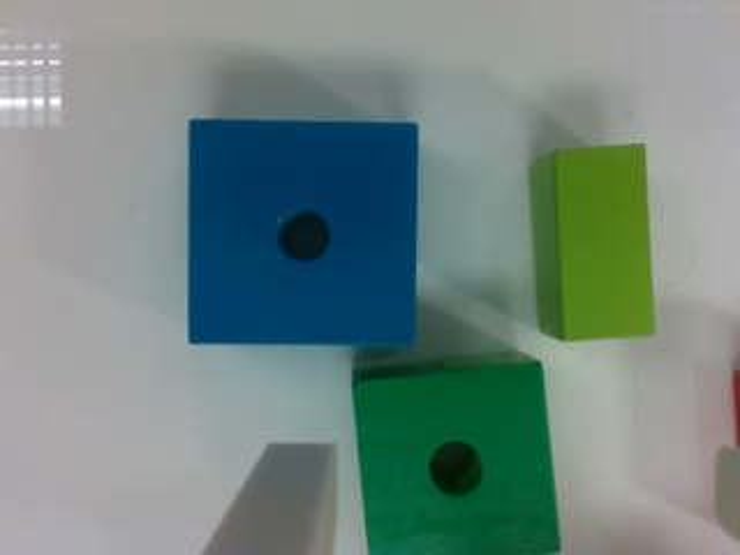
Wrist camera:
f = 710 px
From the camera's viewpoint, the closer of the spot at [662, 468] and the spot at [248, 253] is the spot at [248, 253].
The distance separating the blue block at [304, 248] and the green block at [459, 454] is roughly 9.0 cm.
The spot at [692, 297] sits 24.9 cm from the camera.
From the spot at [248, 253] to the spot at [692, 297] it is 15.4 cm.
